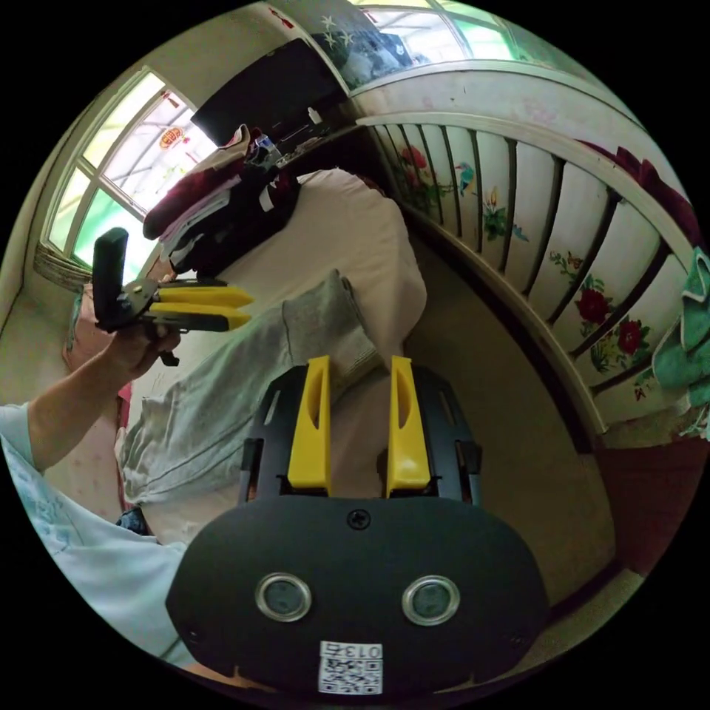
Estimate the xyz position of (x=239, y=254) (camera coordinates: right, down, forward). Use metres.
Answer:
(-0.321, -0.289, 0.472)

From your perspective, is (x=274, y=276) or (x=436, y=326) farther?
(x=436, y=326)

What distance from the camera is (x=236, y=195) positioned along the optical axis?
13.39 inches

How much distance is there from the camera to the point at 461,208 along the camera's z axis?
64.1cm

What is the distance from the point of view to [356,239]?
0.30 meters

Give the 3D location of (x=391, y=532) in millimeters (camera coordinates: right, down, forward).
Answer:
(9, 44, 42)

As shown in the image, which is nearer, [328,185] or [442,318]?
[328,185]

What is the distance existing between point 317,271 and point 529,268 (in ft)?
2.21

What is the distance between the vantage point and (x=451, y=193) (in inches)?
24.41

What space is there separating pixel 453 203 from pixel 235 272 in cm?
85.7

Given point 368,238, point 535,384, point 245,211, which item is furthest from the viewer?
point 535,384

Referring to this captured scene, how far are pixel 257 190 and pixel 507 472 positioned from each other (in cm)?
134.5

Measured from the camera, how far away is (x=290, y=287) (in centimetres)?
31.5

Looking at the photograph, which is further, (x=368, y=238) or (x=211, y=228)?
(x=211, y=228)

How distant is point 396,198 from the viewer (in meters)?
1.10

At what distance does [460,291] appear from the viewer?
3.564 feet

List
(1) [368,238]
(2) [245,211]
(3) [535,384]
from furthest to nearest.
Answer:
(3) [535,384] → (2) [245,211] → (1) [368,238]

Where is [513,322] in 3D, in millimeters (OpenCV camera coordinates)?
(738, -177, 802)

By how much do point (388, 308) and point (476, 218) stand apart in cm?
73.3

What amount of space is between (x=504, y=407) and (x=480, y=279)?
62.6 centimetres

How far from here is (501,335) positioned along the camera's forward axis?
3.019ft

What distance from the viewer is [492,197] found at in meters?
0.45

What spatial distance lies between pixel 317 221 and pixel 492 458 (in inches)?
43.05
